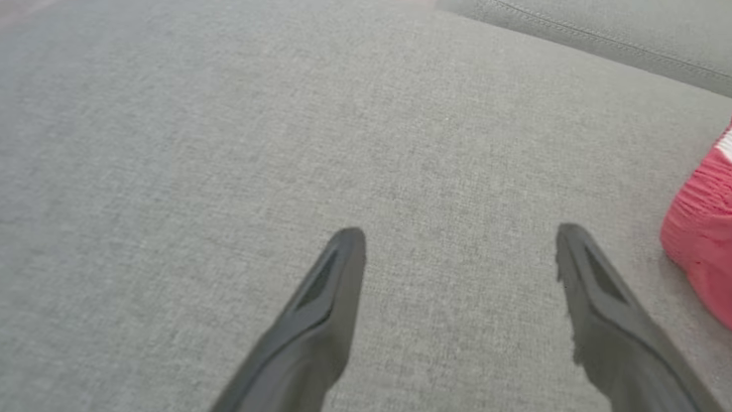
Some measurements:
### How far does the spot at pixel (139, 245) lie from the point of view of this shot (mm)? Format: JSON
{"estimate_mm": 183}

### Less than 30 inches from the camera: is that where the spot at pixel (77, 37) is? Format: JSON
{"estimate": true}

